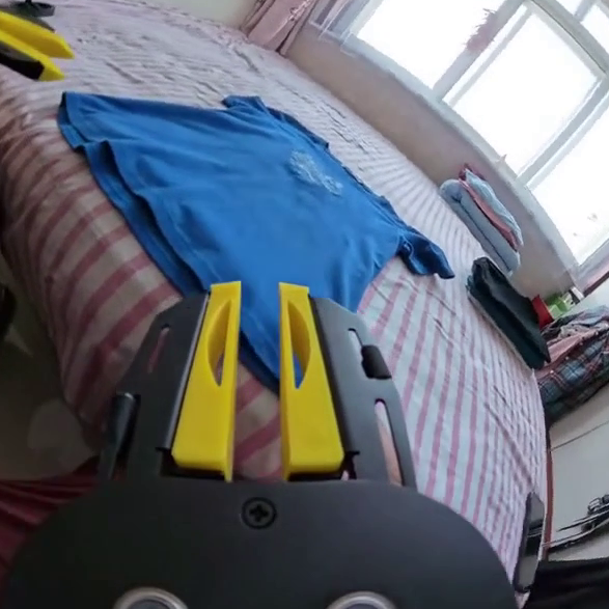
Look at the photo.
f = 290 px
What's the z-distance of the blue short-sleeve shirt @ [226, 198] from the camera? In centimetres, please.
43.3
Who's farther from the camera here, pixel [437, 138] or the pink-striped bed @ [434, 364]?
pixel [437, 138]
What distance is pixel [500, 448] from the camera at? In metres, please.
0.525
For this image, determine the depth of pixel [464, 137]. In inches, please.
83.8
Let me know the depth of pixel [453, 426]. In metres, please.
0.471
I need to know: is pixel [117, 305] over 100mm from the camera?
Yes
